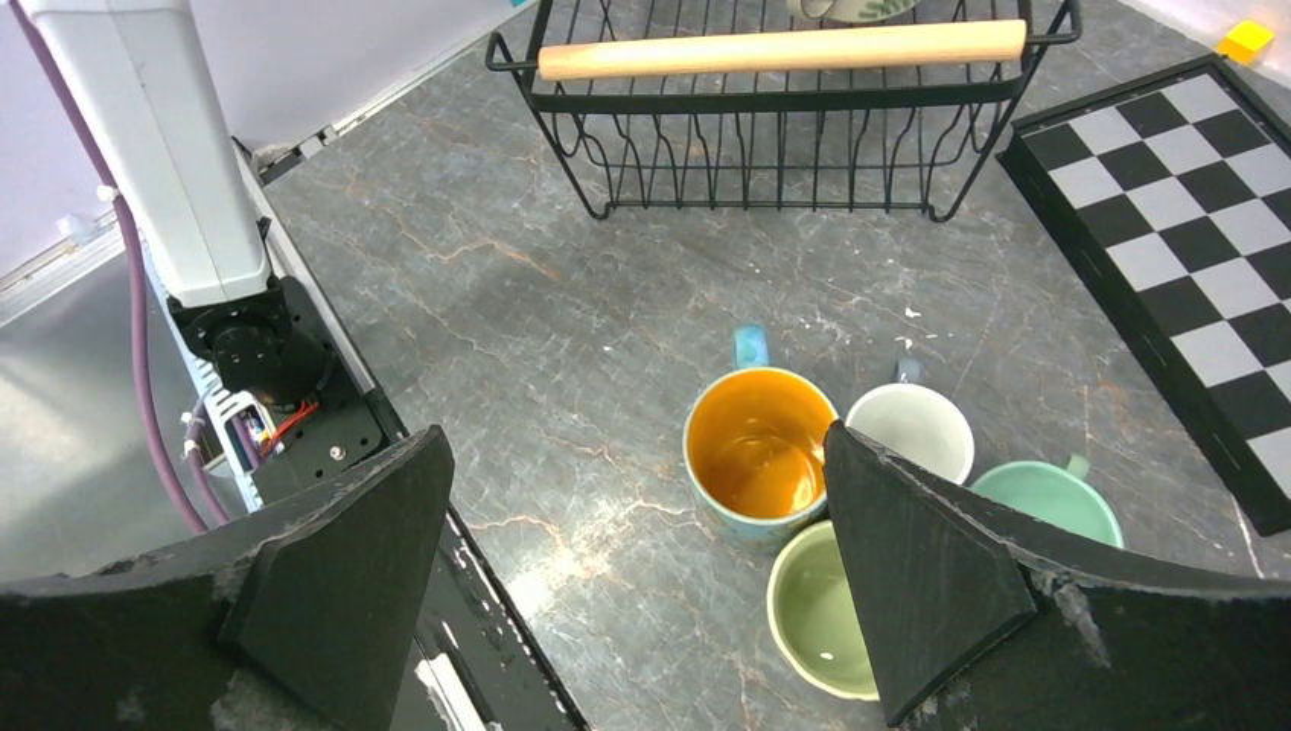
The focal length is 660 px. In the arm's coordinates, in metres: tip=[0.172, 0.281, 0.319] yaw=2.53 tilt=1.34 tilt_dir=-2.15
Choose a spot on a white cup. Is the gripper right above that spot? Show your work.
White cup: pixel (903, 414)
Going straight down, the gripper lands at: (714, 597)
Offset right in the image ≈ 0.118 m
Offset up in the image ≈ 0.090 m
Image right, in the arm's axes = (cos(yaw), sin(yaw)) = (cos(2.53), sin(2.53)) = (-0.819, 0.574)
Image up, in the arm's axes = (-sin(yaw), cos(yaw)) = (-0.574, -0.819)
Move = offset right · image right + offset up · image up = 0.118 · (-0.819, 0.574) + 0.090 · (-0.574, -0.819) = (-0.148, -0.006) m
Goal = tip + move = (0.172, 0.281) + (-0.148, -0.006) = (0.024, 0.275) m
Distance to move = √((-0.148)² + (-0.006)²) = 0.148 m
Lined up (within 0.02 m)? 0.148 ≥ 0.02, so no
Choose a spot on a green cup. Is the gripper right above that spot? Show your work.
Green cup: pixel (1046, 491)
Going straight down, the gripper lands at: (714, 597)
Offset right in the image ≈ 0.195 m
Offset up in the image ≈ 0.049 m
Image right, in the arm's axes = (cos(yaw), sin(yaw)) = (cos(2.53), sin(2.53)) = (-0.819, 0.574)
Image up, in the arm's axes = (-sin(yaw), cos(yaw)) = (-0.574, -0.819)
Move = offset right · image right + offset up · image up = 0.195 · (-0.819, 0.574) + 0.049 · (-0.574, -0.819) = (-0.188, 0.072) m
Goal = tip + move = (0.172, 0.281) + (-0.188, 0.072) = (-0.016, 0.353) m
Distance to move = √((-0.188)² + 0.072²) = 0.201 m
Lined up (within 0.02 m)? 0.201 ≥ 0.02, so no
